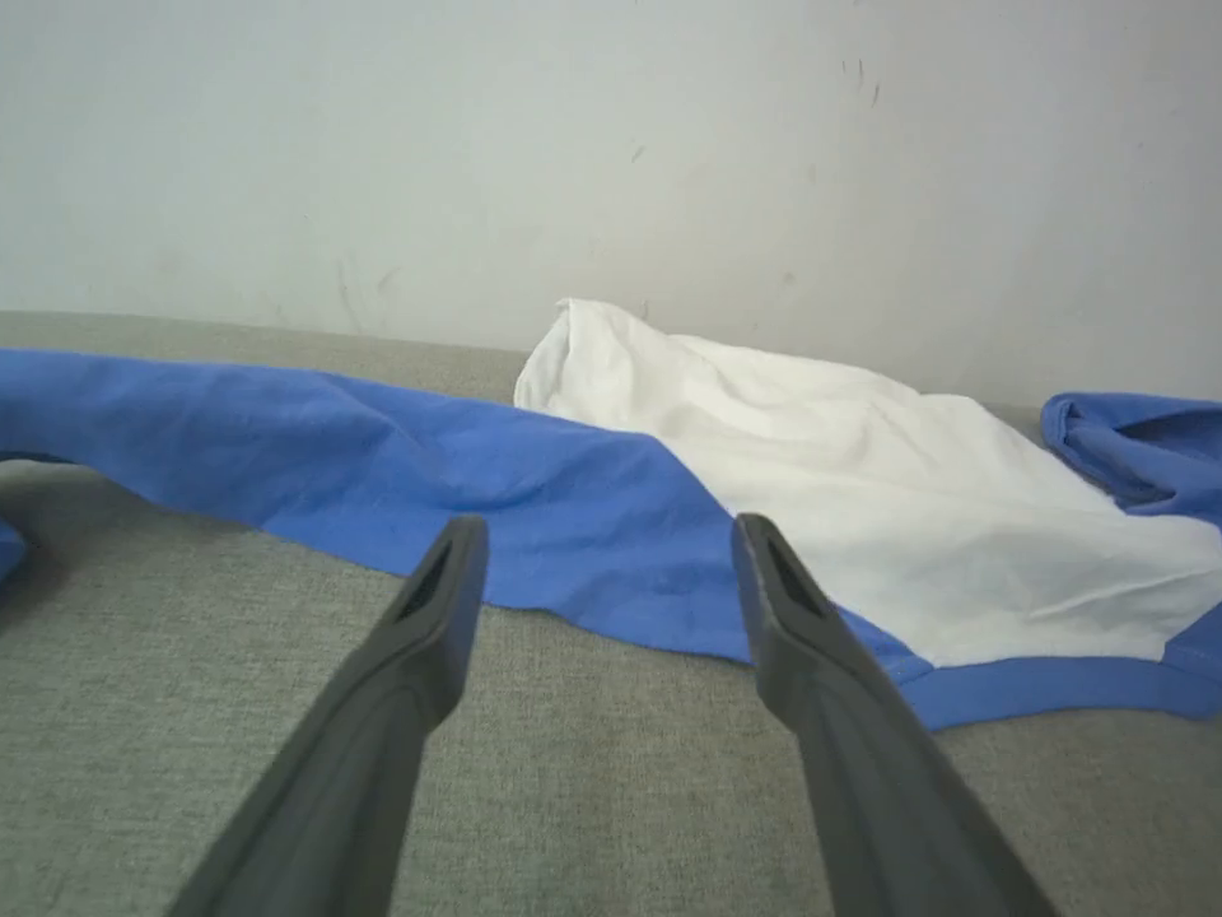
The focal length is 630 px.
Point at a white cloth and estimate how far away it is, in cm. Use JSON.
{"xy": [955, 536], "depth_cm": 24.1}
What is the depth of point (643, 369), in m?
0.368
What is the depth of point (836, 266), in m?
0.571
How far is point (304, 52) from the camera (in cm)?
44.5
